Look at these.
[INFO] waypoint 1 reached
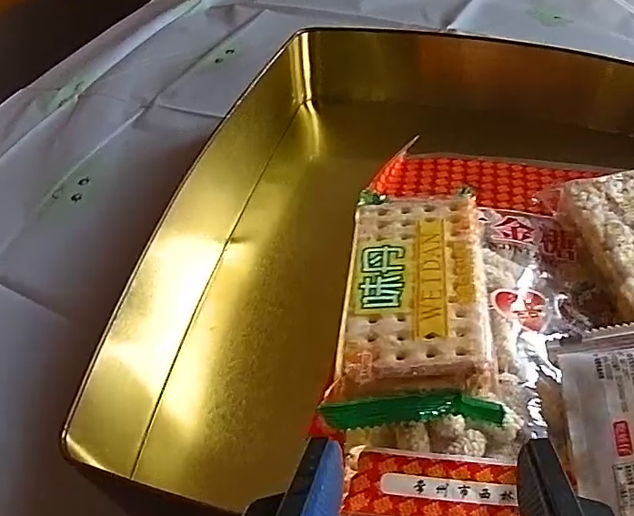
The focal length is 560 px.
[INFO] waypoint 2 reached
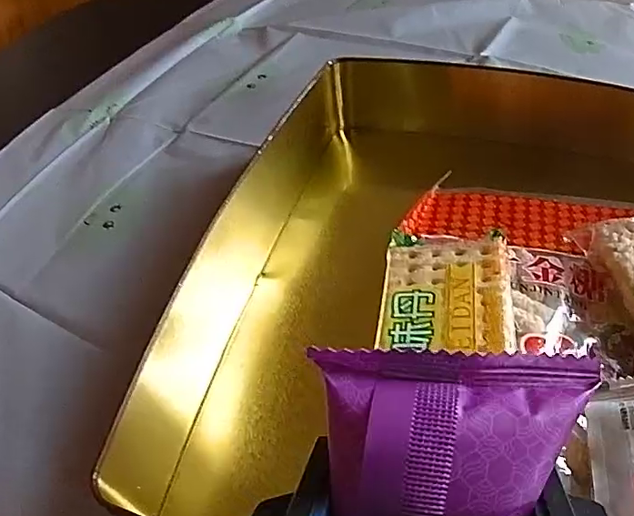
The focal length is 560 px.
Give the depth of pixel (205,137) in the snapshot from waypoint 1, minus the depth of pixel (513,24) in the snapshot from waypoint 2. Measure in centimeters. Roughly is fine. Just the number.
-11
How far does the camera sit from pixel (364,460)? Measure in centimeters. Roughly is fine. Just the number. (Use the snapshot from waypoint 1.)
17
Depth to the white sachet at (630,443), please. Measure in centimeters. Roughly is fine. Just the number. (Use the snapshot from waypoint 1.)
15
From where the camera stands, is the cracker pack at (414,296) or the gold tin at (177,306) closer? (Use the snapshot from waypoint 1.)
cracker pack
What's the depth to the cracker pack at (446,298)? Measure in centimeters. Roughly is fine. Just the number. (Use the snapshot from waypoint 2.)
20
